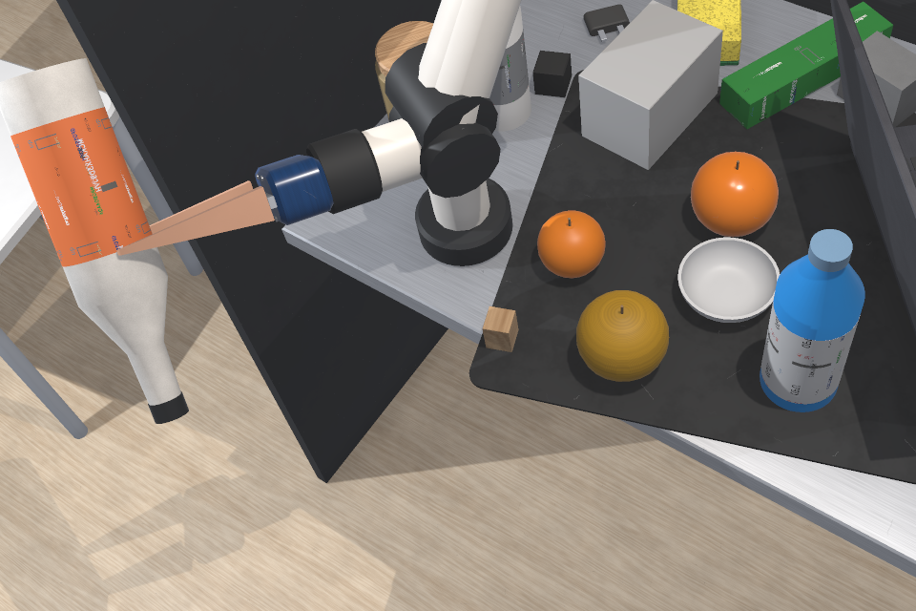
deeper of the surface at column 177, row 373 and the block at column 551, row 73:
the surface at column 177, row 373
viewer distance to the plug at column 606, row 21:
1.25 meters
depth of the surface at column 618, row 124:
1.12 meters
